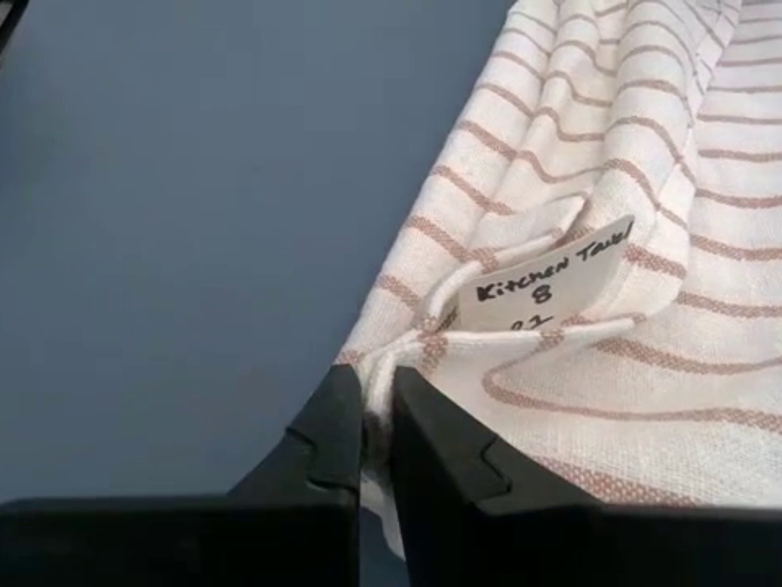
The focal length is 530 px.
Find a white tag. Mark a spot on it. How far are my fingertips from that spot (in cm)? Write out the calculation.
Where the fingertips would meet: pixel (384, 386), depth ≈ 10.9 cm
White tag: pixel (535, 294), depth ≈ 14.6 cm
Forward = object depth - fingertip depth = 14.6 - 10.9 = 3.7 cm
Right of the fingertips ≈ 4.5 cm
Down from the fingertips ≈ -1.9 cm
Straight-line distance = sqrt(forward^2 + right^2 + down^2) = sqrt(3.7^2 + 4.5^2 + (-1.9)^2) = 6.1 cm
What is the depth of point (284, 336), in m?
0.159
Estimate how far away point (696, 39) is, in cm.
25.4
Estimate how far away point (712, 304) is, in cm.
17.0
